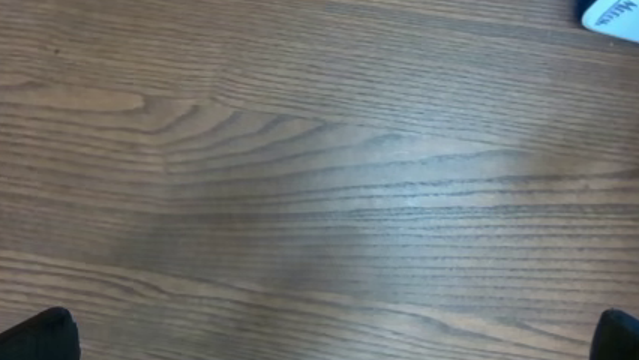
What depth does the camera see the spot at pixel 255,318 at? No need to be exact.

It's about 14 inches away.

For this image, determine the depth of the spot at pixel 368,242. No need to be exact.

It's 14 inches away.

What's the z-distance of the spot at pixel 483,18 from the camera? No need to be exact.

The camera is 14 inches from the spot at pixel 483,18.

Please report the distance between the lens and the spot at pixel 540,351. No need to be exact.

I'd say 13 inches.

The spot at pixel 519,90 is how far from the camera? No need to be exact.

Estimated at 14 inches.

How far apart, point to point, are the spot at pixel 177,315 and the spot at pixel 483,18? No need to be exact.

Best guess: 12 inches.

